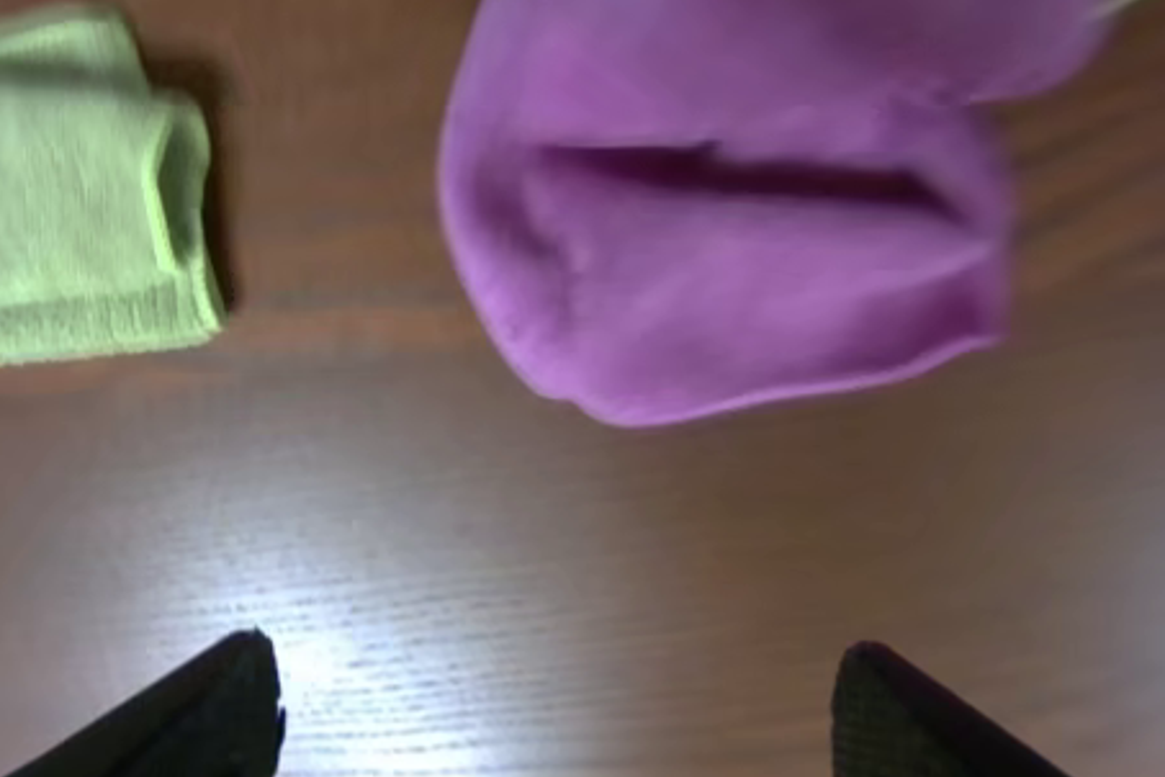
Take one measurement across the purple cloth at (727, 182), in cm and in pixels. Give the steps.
Actual size ≈ 16.3 cm
Opposite edges: (441, 182), (1006, 182)
Size in the image = 1006 - 441 = 565 px
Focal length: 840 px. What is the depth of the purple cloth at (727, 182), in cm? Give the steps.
Depth = focal length × actual size / size in the image = 840 × 16.3 / 565 = 24.2 cm
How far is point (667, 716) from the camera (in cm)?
30.8
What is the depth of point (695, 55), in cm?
20.5
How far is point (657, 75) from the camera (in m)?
0.208
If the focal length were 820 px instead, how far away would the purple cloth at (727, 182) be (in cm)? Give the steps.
Depth = focal length × actual size / size in the image = 820 × 16.3 / 565 = 23.7 cm
